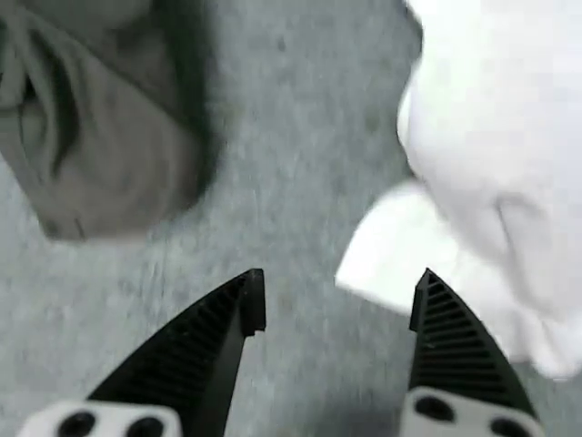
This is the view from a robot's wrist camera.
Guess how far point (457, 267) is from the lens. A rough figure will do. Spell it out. twenty-one centimetres
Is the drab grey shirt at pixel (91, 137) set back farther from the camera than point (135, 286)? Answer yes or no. no
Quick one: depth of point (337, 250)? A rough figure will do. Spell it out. twenty-two centimetres
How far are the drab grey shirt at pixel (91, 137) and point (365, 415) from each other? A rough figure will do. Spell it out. twenty-one centimetres
